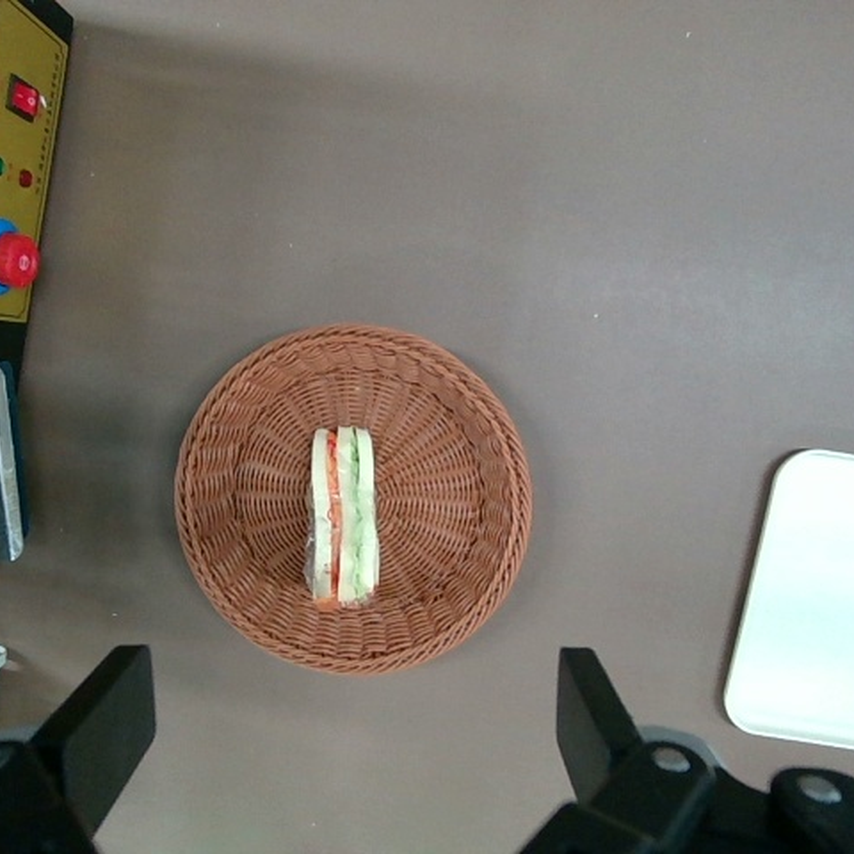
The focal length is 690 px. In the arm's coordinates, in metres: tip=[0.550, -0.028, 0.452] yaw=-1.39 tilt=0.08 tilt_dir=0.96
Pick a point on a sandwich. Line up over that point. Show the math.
Sandwich: pixel (344, 516)
Going straight down, the gripper lands at: (424, 442)
Error right in the picture ≈ -0.061 m
Error up in the picture ≈ -0.050 m
Picture right, in the arm's axes = (cos(yaw), sin(yaw)) = (cos(-1.39), sin(-1.39)) = (0.180, -0.984)
Picture up, in the arm's axes = (-sin(yaw), cos(yaw)) = (0.984, 0.180)
Move = error right × picture right + error up × picture up = -0.061 × (0.180, -0.984) + (-0.050) × (0.984, 0.180) = (-0.060, 0.051) m
New position = tip + move = (0.550, -0.028) + (-0.060, 0.051) = (0.490, 0.023) m
Length of the move = √((-0.060)² + 0.051²) = 0.079 m
Already lined up (within 0.02 m)? 0.079 ≥ 0.02, so no
